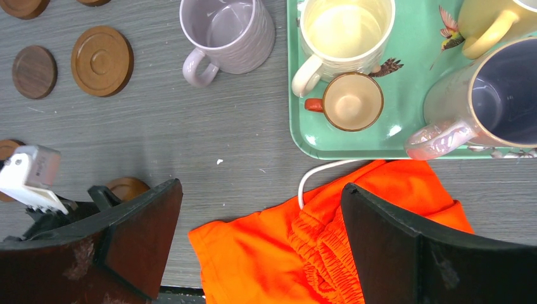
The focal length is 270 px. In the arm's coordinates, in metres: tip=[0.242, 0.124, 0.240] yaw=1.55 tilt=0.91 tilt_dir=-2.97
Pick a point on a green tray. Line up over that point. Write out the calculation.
Green tray: at (325, 142)
Where the gripper would land: (302, 170)
Error right in the image ≈ 0.030 m
Error up in the image ≈ 0.038 m
Image right, in the arm's axes = (cos(yaw), sin(yaw)) = (cos(1.55), sin(1.55)) = (0.021, 1.000)
Image up, in the arm's axes = (-sin(yaw), cos(yaw)) = (-1.000, 0.021)
Move = error right × image right + error up × image up = 0.030 × (0.021, 1.000) + 0.038 × (-1.000, 0.021) = (-0.037, 0.031) m
Goal = tip + move = (0.242, 0.124) + (-0.037, 0.031) = (0.205, 0.155) m
Length of the move = √((-0.037)² + 0.031²) = 0.048 m
Lined up already (within 0.02 m)? 0.048 ≥ 0.02, so no
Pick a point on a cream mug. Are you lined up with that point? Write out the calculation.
Cream mug: at (346, 25)
Where the gripper would land: (302, 170)
Error right in the image ≈ 0.056 m
Error up in the image ≈ 0.185 m
Image right, in the arm's axes = (cos(yaw), sin(yaw)) = (cos(1.55), sin(1.55)) = (0.021, 1.000)
Image up, in the arm's axes = (-sin(yaw), cos(yaw)) = (-1.000, 0.021)
Move = error right × image right + error up × image up = 0.056 × (0.021, 1.000) + 0.185 × (-1.000, 0.021) = (-0.184, 0.060) m
Goal = tip + move = (0.242, 0.124) + (-0.184, 0.060) = (0.058, 0.184) m
Length of the move = √((-0.184)² + 0.060²) = 0.194 m
Lined up (within 0.02 m)? 0.194 ≥ 0.02, so no
